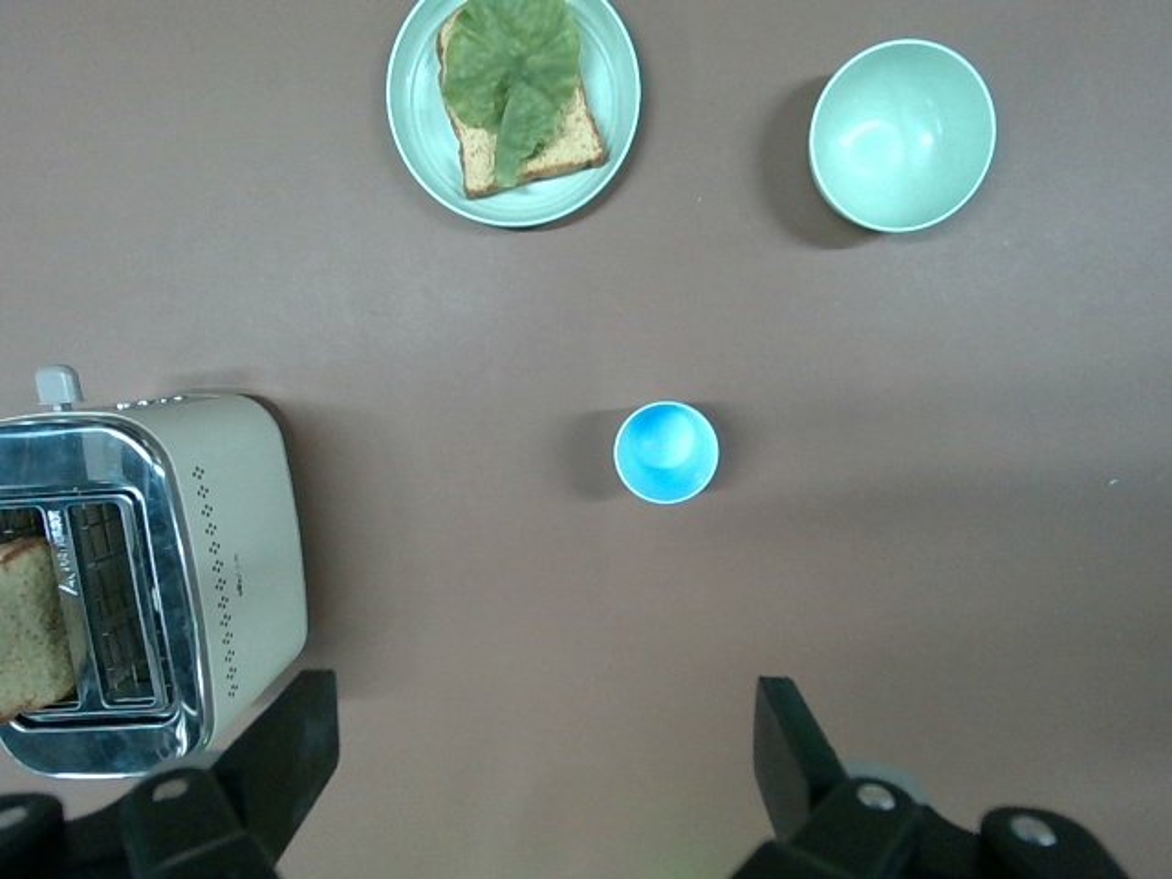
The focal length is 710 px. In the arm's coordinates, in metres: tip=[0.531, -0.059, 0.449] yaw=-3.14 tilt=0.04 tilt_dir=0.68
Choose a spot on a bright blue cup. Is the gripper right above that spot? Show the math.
Bright blue cup: at (665, 444)
Going straight down, the gripper lands at: (598, 458)
Offset right in the image ≈ 0.057 m
Offset up in the image ≈ 0.014 m
Image right, in the arm's axes = (cos(yaw), sin(yaw)) = (cos(-3.14), sin(-3.14)) = (-1.000, -0.002)
Image up, in the arm's axes = (-sin(yaw), cos(yaw)) = (0.002, -1.000)
Move = offset right * image right + offset up * image up = 0.057 * (-1.000, -0.002) + 0.014 * (0.002, -1.000) = (-0.057, -0.014) m
New position = tip + move = (0.531, -0.059) + (-0.057, -0.014) = (0.474, -0.073) m
Length of the move = sqrt((-0.057)^2 + (-0.014)^2) = 0.059 m
Lined up (within 0.02 m)? 0.059 >= 0.02, so no
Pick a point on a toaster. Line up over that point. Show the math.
Toaster: at (160, 499)
Going straight down, the gripper lands at: (598, 458)
Offset right in the image ≈ -0.276 m
Offset up in the image ≈ 0.000 m
Image right, in the arm's axes = (cos(yaw), sin(yaw)) = (cos(-3.14), sin(-3.14)) = (-1.000, -0.002)
Image up, in the arm's axes = (-sin(yaw), cos(yaw)) = (0.002, -1.000)
Move = offset right * image right + offset up * image up = -0.276 * (-1.000, -0.002) + 0.000 * (0.002, -1.000) = (0.276, 0.001) m
New position = tip + move = (0.531, -0.059) + (0.276, 0.001) = (0.807, -0.058) m
Length of the move = sqrt(0.276^2 + 0.001^2) = 0.276 m
Already lined up (within 0.02 m)? 0.276 >= 0.02, so no
